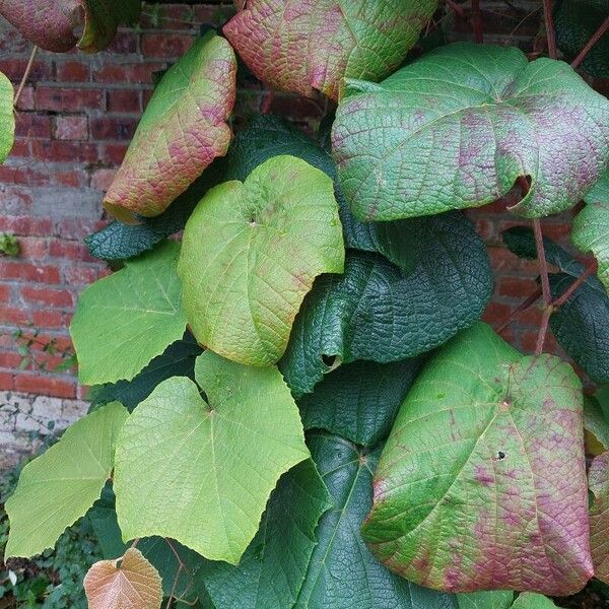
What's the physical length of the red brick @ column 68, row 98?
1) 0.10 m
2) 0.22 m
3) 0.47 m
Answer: 2) 0.22 m
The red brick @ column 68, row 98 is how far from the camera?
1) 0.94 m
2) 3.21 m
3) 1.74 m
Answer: 2) 3.21 m
